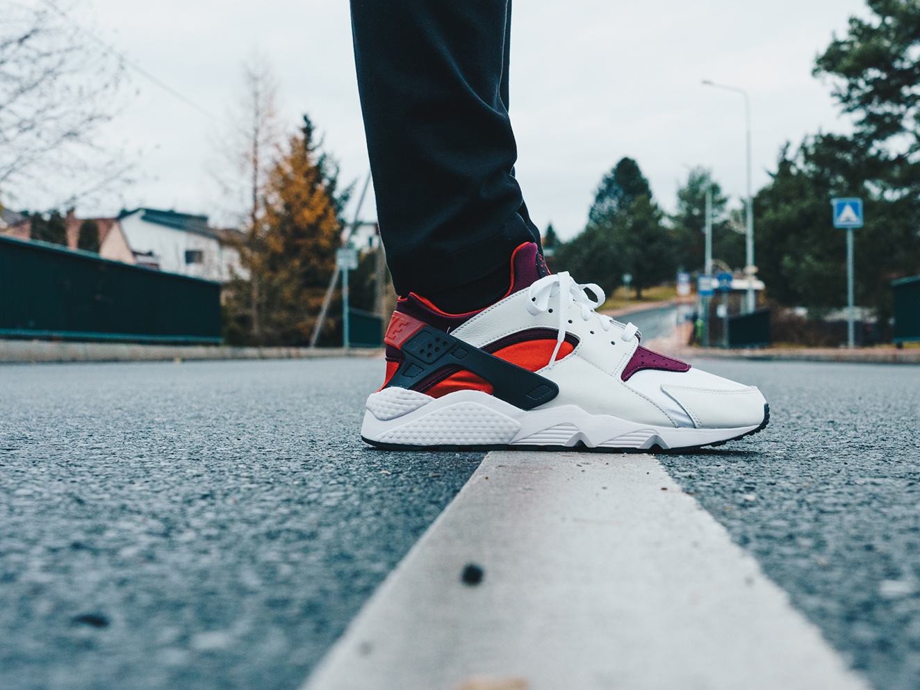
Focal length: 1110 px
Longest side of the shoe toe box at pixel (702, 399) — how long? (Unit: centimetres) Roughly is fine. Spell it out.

Ten centimetres.

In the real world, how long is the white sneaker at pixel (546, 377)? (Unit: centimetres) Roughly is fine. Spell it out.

Twenty-eight centimetres.

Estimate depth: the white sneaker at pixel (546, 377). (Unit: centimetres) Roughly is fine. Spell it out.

Eighty-one centimetres.

